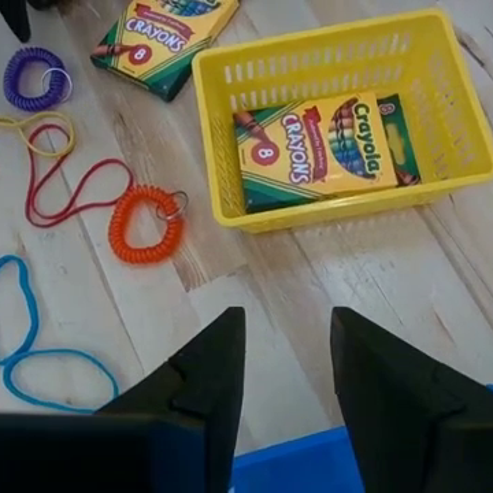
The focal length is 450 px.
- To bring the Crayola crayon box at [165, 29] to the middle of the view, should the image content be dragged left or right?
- Right.
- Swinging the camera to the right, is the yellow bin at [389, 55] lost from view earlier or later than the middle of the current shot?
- Later.
